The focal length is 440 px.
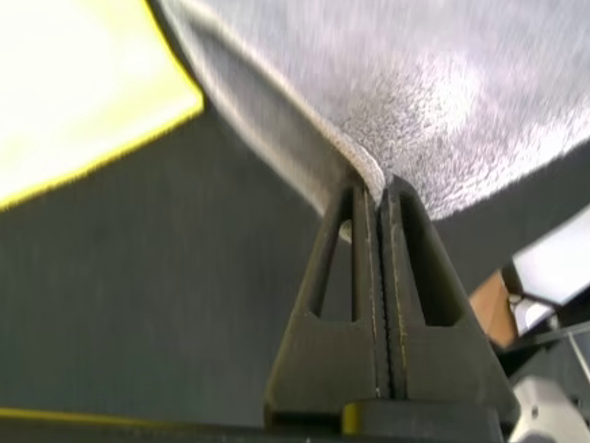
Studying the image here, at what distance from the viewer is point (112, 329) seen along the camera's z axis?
0.213 m

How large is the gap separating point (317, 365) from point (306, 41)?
16.3cm

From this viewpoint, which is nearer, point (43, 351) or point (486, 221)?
point (43, 351)

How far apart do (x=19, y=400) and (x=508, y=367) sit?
349mm

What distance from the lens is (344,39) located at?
0.670ft

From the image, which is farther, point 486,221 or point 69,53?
point 486,221

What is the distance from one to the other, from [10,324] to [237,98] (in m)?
0.144

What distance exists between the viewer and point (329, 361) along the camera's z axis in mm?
81

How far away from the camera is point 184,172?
218 millimetres

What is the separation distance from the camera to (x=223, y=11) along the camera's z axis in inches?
7.97

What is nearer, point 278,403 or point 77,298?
point 278,403

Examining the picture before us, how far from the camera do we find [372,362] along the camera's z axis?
8.1 cm

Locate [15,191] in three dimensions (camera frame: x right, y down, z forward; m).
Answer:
(-0.115, -0.012, 0.184)

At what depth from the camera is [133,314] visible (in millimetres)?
216

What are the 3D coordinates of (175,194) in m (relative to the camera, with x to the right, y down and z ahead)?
(-0.058, -0.013, 0.217)

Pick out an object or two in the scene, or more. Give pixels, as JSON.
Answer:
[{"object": "grey towel", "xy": [472, 96]}]

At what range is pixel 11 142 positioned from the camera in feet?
0.602

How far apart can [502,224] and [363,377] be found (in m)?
0.263
